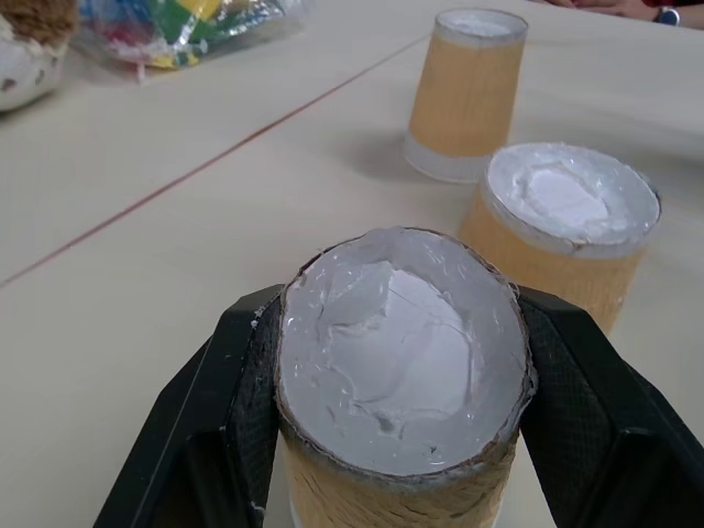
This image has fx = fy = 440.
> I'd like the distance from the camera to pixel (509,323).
9 centimetres
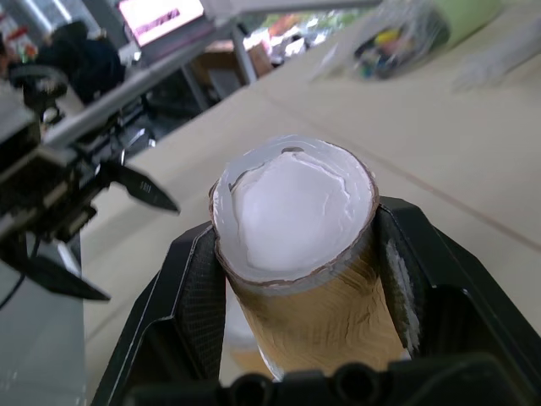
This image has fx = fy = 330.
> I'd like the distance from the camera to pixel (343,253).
8 centimetres
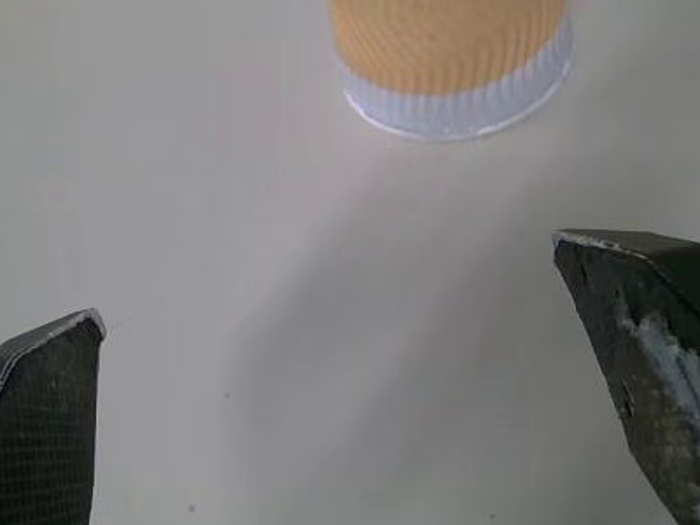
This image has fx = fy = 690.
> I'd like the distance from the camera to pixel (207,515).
17 centimetres
